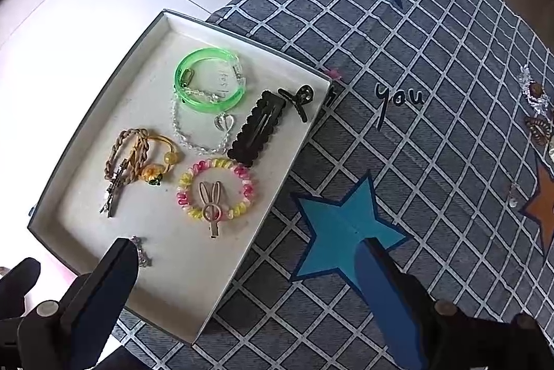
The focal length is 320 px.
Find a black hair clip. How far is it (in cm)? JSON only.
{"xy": [266, 112], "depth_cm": 32.1}
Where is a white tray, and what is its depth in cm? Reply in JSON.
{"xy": [177, 293], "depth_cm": 28.5}
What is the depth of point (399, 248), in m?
0.296
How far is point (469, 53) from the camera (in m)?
0.353
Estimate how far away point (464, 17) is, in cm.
36.9
